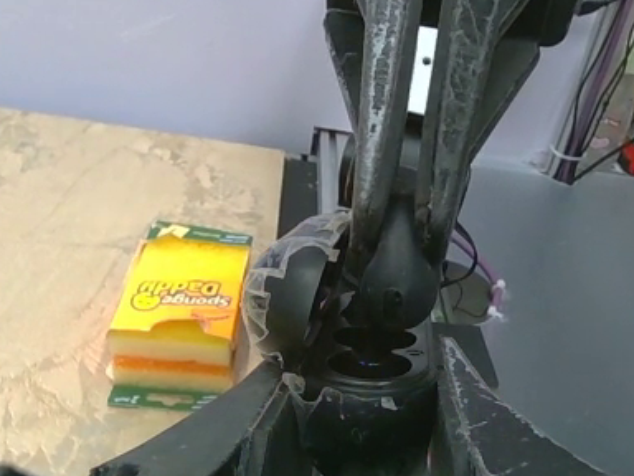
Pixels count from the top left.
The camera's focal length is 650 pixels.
From the camera's point of view, is the point at (4, 257) or the point at (121, 333) farther away? point at (4, 257)
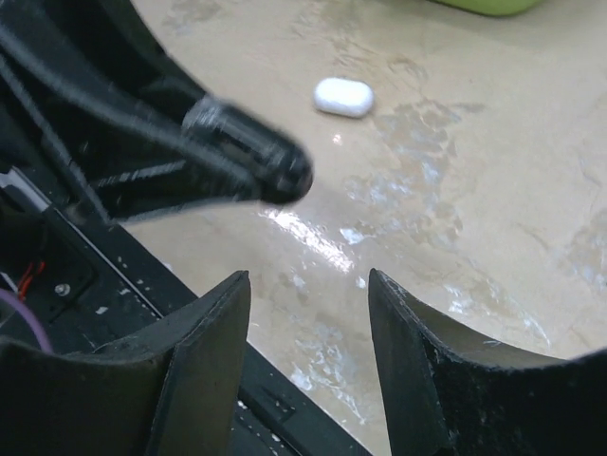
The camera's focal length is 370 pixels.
From the camera's point of view, is the point at (584, 316) or the point at (316, 36) farther away? point at (316, 36)
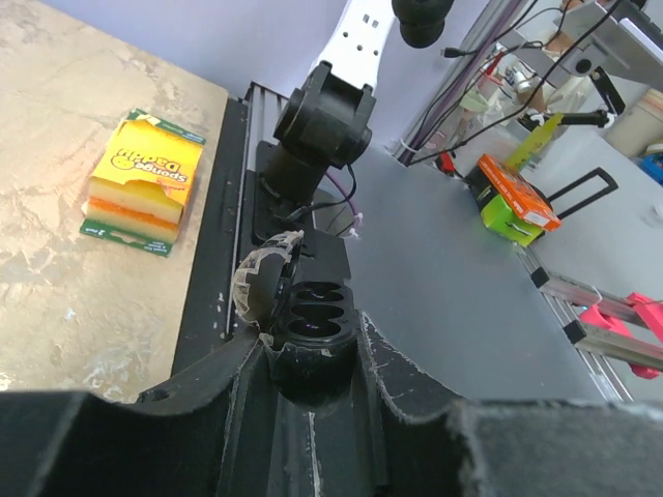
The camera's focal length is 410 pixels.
From the camera's point of view, is the point at (313, 461) or the point at (366, 194) farther away? point at (366, 194)
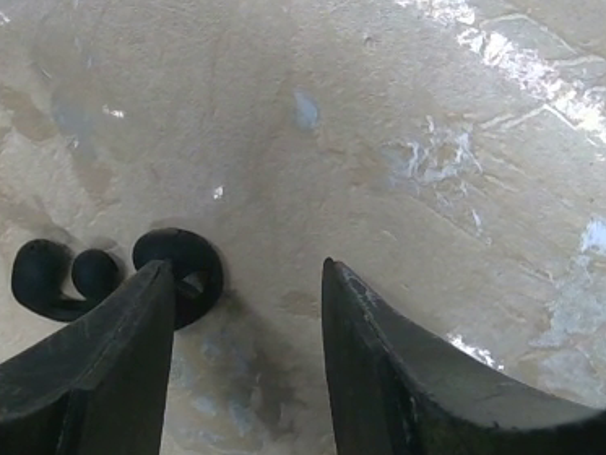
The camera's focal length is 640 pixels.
From the camera's point of view, is the point at (502, 259) or the point at (140, 389) farther away? point at (502, 259)
